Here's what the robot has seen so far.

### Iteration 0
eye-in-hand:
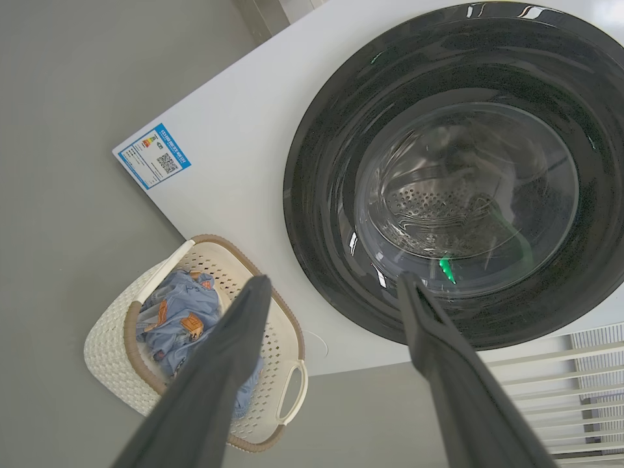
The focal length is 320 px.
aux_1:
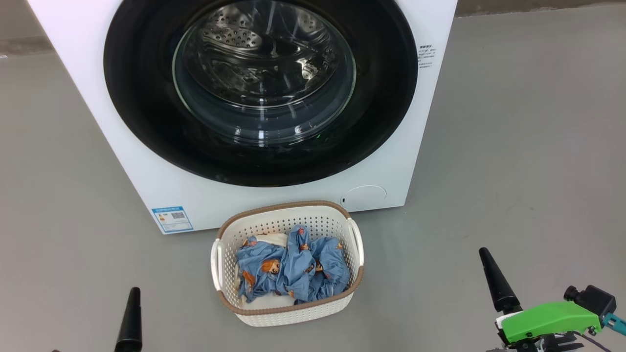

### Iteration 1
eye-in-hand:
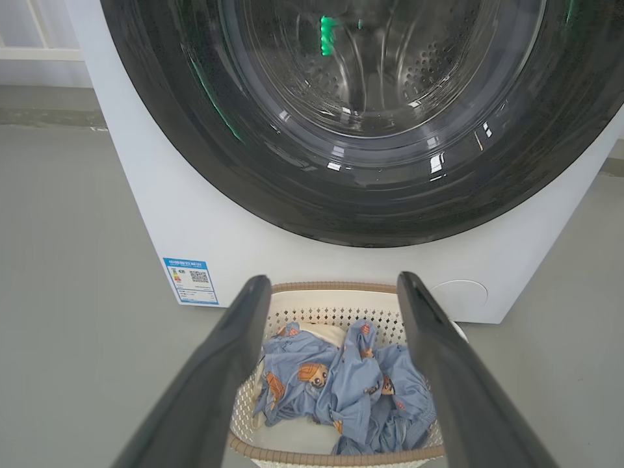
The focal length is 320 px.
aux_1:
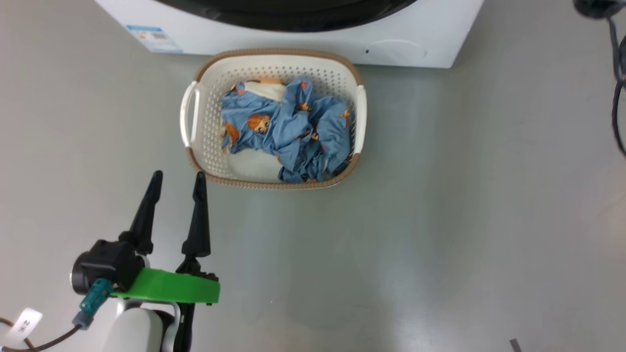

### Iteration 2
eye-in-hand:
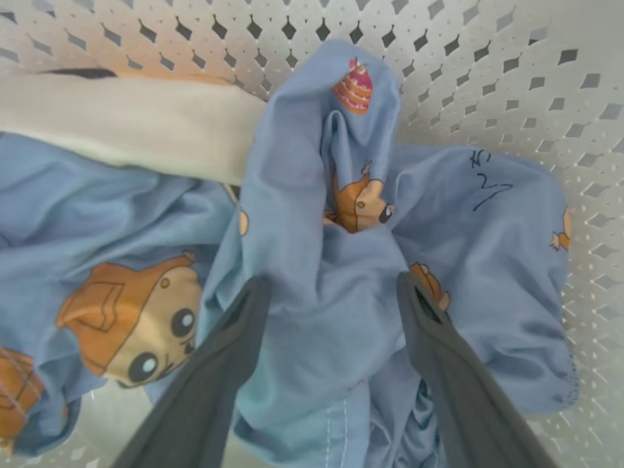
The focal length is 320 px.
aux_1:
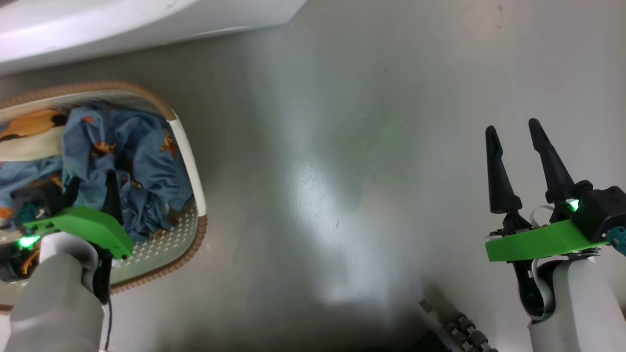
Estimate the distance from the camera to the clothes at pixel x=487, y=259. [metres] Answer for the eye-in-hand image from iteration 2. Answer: That's 0.103m.
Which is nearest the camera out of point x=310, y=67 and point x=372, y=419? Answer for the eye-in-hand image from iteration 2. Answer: Point x=310, y=67 is nearer.
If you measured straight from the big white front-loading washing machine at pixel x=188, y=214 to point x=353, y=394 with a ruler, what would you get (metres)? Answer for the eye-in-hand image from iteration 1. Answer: Best guess: 0.318m.
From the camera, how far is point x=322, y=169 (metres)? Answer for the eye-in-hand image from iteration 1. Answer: Its depth is about 0.379m.
